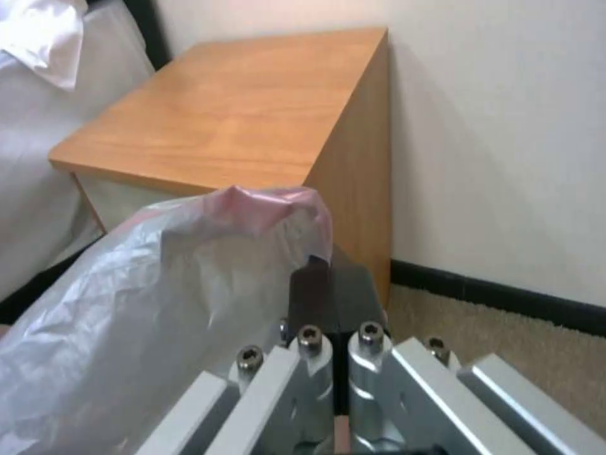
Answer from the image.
the table @ (x=240, y=113) distance to camera = 14.5 inches.
measured depth of the point at (x=500, y=305) = 24.1 inches.
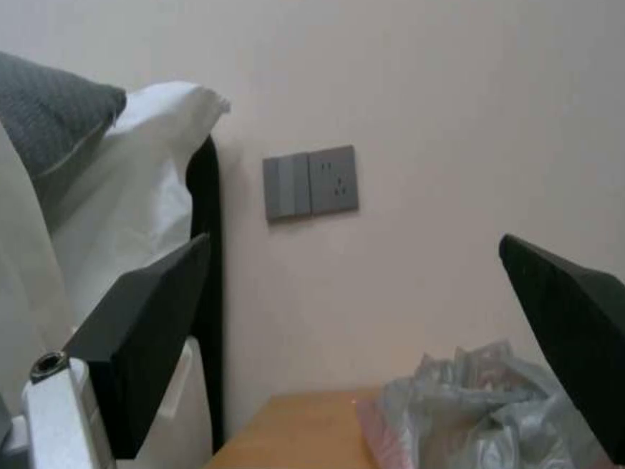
the bag @ (x=473, y=409) distance to camera = 12.1 inches.
measured depth of the point at (x=313, y=408) = 20.0 inches.
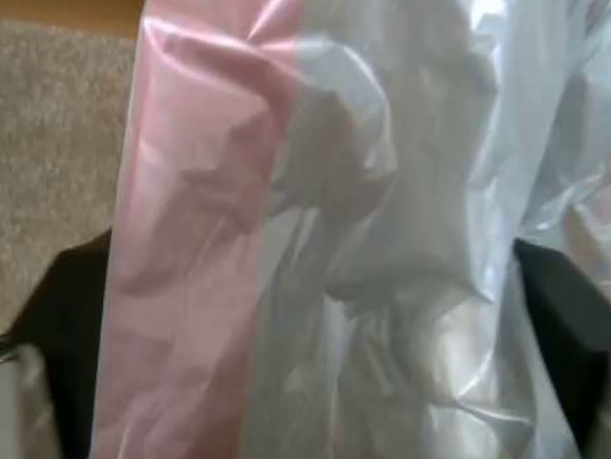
the point at (x=109, y=73) distance to camera = 14.3 inches.
measured depth of the point at (x=34, y=185) = 12.7 inches.
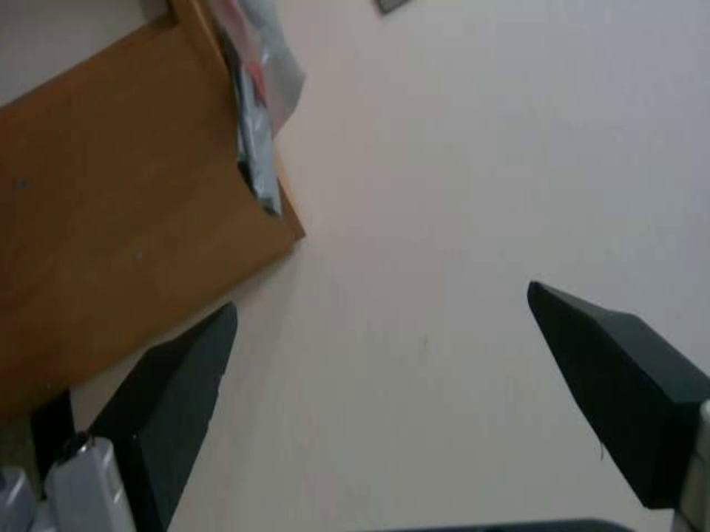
the bag @ (x=255, y=125) distance to camera = 10.9 inches.
measured depth of the point at (x=334, y=213) = 21.4 inches.
